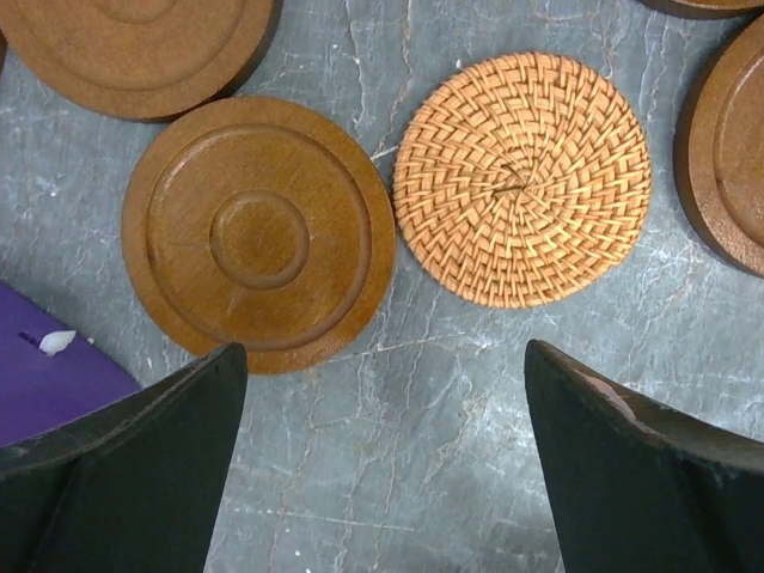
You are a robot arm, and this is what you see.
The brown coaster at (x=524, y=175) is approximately 9.8 centimetres in width.
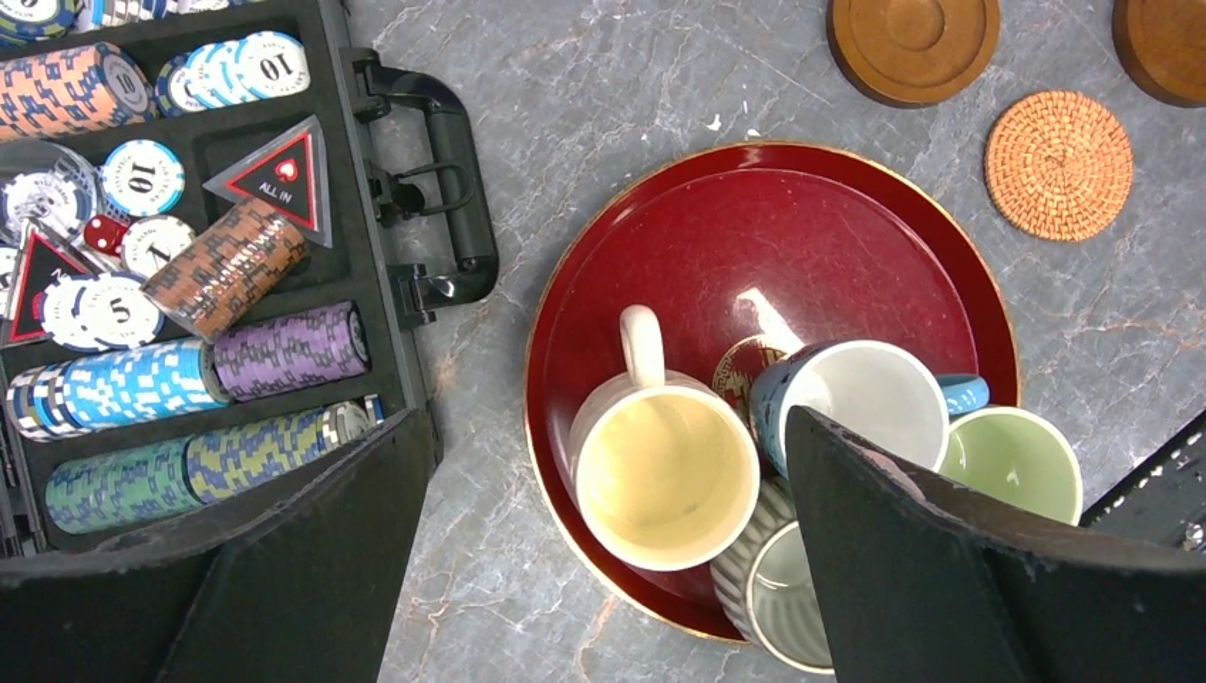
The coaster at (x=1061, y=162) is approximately 9.9 centimetres in width.
